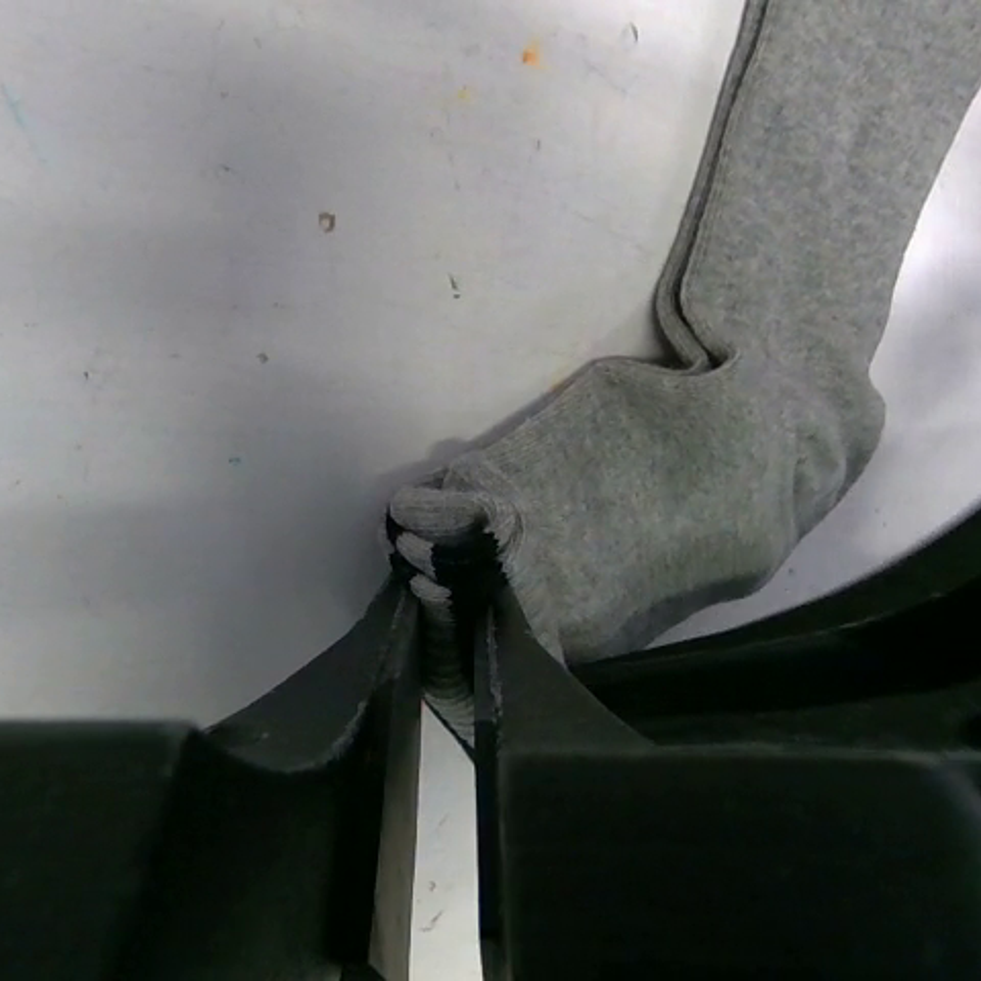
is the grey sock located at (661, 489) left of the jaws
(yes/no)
No.

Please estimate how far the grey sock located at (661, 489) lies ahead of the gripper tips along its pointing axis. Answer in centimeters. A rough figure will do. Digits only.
3

